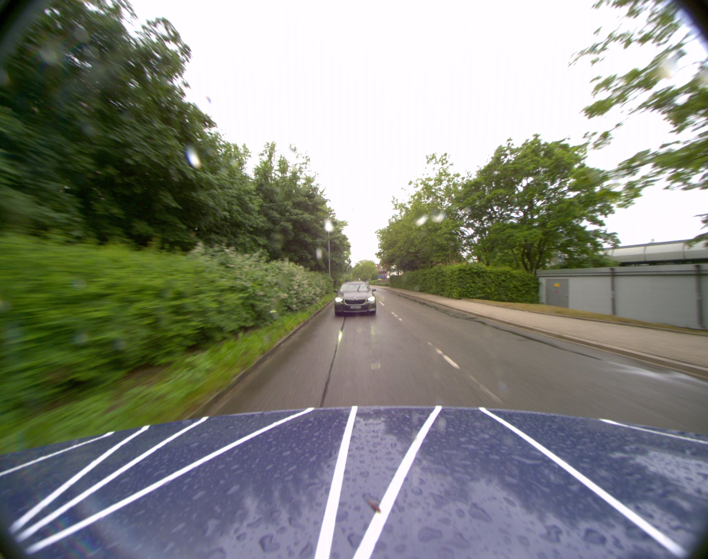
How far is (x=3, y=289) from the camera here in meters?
2.83

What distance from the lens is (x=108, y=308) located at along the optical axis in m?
3.34

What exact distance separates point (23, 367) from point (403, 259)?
38726 mm

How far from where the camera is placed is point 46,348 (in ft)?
8.35

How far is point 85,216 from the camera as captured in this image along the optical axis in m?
8.01

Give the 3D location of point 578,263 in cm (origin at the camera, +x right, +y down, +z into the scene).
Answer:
(1748, -146, 1949)

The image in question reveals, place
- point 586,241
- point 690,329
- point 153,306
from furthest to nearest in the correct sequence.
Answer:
1. point 586,241
2. point 690,329
3. point 153,306

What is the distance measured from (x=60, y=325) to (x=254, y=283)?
4.18m

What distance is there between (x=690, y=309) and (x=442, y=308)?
10.4 metres

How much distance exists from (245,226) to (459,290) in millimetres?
14609

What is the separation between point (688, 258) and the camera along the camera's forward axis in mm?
21306

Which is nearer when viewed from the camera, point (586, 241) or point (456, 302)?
point (456, 302)

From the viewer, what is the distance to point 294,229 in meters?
19.9

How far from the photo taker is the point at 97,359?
2.85m

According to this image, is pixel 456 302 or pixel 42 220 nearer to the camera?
pixel 42 220

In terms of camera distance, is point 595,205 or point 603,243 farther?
point 603,243

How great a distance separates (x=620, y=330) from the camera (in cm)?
724

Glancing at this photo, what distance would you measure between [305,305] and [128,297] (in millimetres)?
8007

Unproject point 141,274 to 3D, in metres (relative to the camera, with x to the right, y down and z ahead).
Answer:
(-3.68, -0.14, 4.27)

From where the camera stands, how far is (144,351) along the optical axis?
349cm

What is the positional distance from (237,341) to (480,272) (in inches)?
647

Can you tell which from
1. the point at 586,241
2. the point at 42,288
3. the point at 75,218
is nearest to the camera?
the point at 42,288

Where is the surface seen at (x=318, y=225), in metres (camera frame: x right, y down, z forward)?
(-3.11, -4.79, 21.12)
